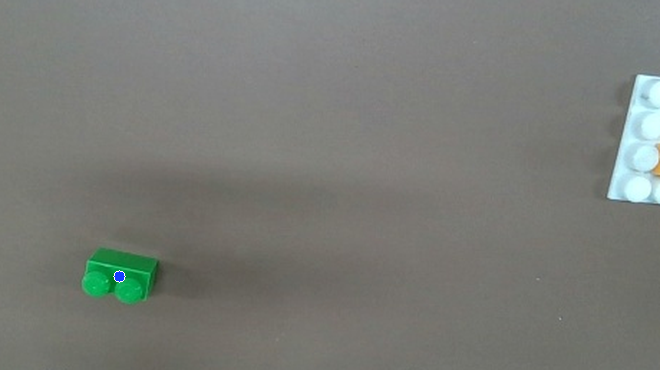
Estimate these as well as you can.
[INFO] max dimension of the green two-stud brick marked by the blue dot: 6.7 cm
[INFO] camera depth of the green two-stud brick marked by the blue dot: 54.3 cm
